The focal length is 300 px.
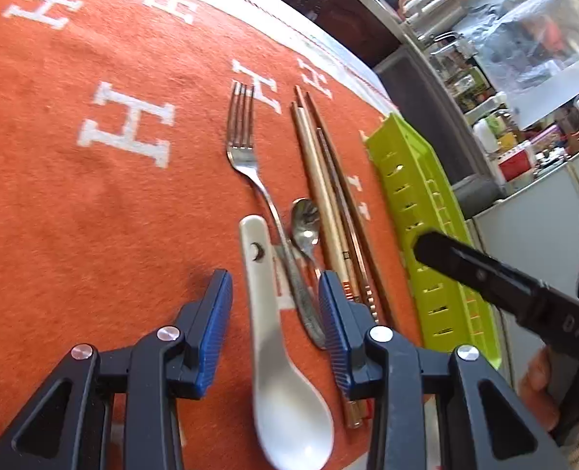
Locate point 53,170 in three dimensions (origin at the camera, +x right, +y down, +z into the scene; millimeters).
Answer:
(-95, -23, 90)

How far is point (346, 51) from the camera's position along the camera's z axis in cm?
48.5

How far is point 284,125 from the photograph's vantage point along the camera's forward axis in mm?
216

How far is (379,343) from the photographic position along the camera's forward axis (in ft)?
0.26

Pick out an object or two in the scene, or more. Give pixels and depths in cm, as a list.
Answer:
- orange cloth (41, 182): 8.5 cm
- white ceramic spoon (279, 357): 11.8 cm

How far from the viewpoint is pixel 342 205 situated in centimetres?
22.1

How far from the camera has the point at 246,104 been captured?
19.3 centimetres

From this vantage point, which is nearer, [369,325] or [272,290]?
[369,325]

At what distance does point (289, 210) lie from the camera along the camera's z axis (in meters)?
0.18

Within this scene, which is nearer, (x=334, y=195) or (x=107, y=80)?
(x=107, y=80)

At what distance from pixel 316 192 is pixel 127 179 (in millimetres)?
127

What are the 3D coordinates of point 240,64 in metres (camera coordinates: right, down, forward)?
(-0.039, -0.136, 0.208)

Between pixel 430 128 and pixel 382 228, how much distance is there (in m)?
0.72

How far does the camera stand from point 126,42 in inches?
5.33

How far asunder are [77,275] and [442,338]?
0.849 feet

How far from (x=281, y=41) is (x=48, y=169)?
0.946ft

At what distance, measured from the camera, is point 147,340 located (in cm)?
7.7

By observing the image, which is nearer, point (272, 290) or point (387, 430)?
point (387, 430)
